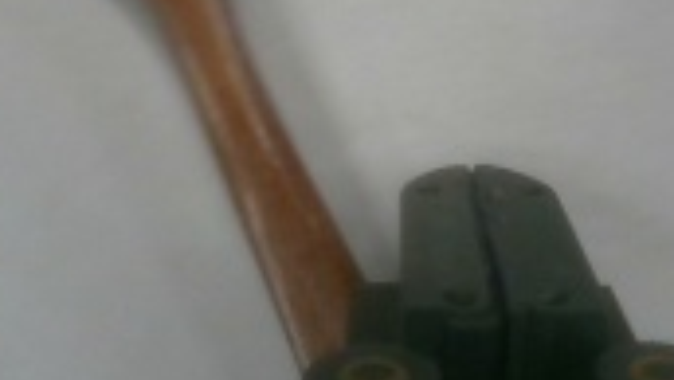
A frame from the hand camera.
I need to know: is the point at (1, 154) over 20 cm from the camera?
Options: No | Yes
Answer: No
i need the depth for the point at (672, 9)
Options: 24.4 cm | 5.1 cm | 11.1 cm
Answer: 11.1 cm
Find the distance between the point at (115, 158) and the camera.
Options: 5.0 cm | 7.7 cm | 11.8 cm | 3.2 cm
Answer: 11.8 cm
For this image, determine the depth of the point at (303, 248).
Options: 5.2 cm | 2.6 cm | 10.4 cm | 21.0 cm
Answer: 10.4 cm
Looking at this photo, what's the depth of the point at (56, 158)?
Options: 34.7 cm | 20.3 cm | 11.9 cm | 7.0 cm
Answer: 11.9 cm
